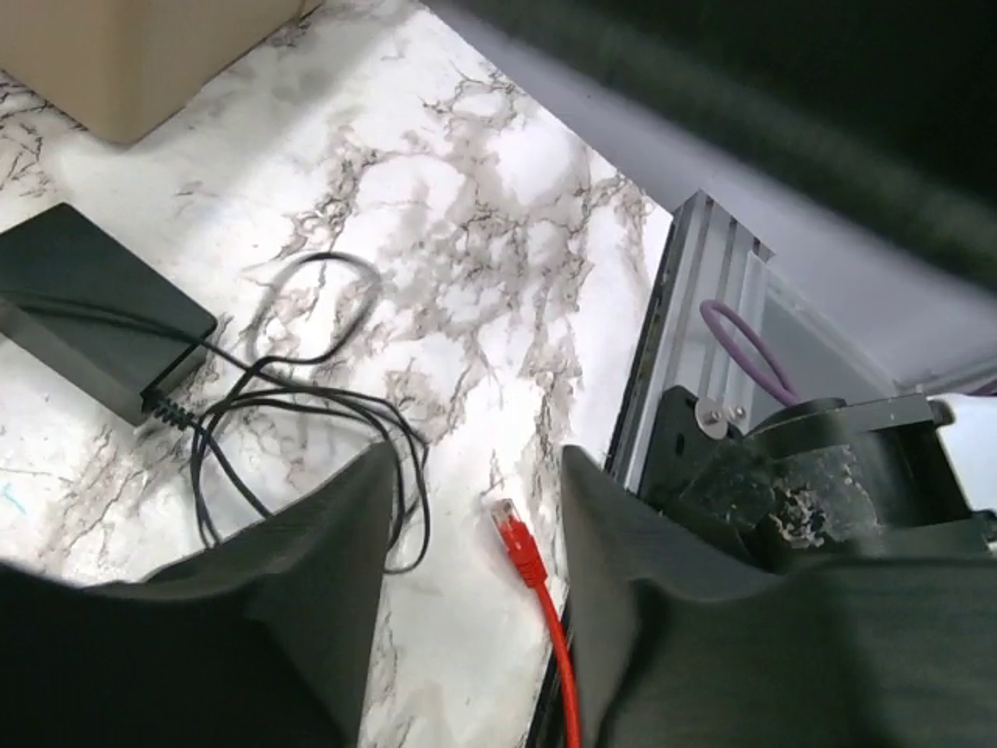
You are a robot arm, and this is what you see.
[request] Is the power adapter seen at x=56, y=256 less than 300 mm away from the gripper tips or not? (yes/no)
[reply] Yes.
